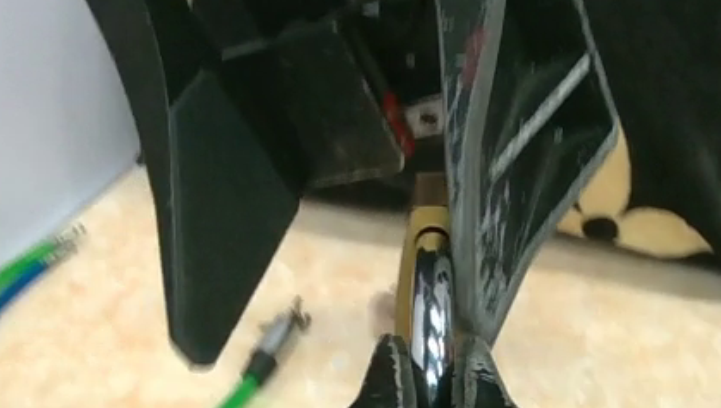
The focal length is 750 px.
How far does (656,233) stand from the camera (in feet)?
1.817

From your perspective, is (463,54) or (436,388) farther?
(463,54)

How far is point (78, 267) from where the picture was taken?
0.701m

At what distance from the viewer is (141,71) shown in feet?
0.686

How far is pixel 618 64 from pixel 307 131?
1.162 feet

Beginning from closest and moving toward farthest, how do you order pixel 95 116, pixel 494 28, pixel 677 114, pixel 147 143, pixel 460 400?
1. pixel 460 400
2. pixel 494 28
3. pixel 147 143
4. pixel 677 114
5. pixel 95 116

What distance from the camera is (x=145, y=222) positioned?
2.454ft

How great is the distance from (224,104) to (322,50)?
0.033 m

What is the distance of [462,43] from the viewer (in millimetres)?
156

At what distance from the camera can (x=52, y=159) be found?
0.792m

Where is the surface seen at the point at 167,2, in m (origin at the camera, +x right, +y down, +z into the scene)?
(-0.051, -0.054, 0.212)

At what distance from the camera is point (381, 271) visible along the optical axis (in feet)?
2.057

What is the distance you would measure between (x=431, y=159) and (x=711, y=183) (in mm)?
364

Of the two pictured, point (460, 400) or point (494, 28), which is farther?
point (494, 28)

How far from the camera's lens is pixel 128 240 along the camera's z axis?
728mm

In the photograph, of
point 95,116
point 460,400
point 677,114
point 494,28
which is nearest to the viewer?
point 460,400

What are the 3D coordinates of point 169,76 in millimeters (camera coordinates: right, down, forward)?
(-50, -33, 206)

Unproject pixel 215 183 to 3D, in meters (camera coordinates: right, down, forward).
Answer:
(-0.039, -0.005, 0.213)

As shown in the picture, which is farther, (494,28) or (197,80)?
(197,80)

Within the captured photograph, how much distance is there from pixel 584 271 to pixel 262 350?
260 millimetres

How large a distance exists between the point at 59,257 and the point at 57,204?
105 millimetres

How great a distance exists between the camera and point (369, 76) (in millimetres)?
218

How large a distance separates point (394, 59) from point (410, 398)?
13.5 centimetres
